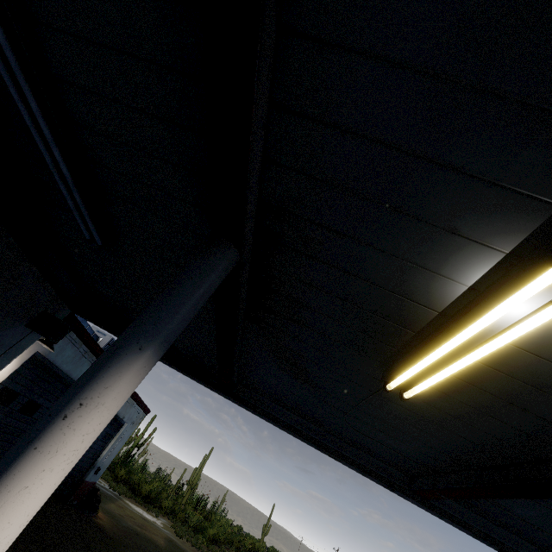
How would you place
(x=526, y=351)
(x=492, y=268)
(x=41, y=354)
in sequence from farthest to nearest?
(x=41, y=354) > (x=526, y=351) > (x=492, y=268)

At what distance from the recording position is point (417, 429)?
348 centimetres

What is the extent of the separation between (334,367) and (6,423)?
8.69 metres

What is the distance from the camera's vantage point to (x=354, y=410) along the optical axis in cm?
390

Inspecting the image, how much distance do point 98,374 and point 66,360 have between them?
8096 millimetres

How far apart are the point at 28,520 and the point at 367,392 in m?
3.13

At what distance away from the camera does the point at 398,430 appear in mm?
3738

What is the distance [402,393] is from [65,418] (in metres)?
2.70

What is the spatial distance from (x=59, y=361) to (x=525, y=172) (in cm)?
974

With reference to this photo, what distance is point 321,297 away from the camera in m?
2.56

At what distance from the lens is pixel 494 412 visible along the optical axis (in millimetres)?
2602

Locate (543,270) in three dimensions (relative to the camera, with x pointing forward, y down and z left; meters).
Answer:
(1.45, -0.03, -1.41)

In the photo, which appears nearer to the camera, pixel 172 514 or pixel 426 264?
pixel 426 264

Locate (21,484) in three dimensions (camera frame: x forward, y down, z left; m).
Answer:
(1.17, 0.88, 1.08)

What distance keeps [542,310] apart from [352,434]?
12.5 feet

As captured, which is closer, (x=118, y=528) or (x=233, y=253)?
(x=233, y=253)

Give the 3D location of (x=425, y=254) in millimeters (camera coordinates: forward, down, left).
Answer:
(1808, -144, -980)

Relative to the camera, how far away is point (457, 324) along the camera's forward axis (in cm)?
194

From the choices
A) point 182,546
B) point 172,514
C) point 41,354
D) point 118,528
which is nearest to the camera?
point 41,354

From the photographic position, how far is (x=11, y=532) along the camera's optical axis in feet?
3.73

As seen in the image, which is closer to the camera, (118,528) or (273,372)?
(273,372)

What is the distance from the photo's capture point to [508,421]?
102 inches

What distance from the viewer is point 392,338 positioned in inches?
99.0
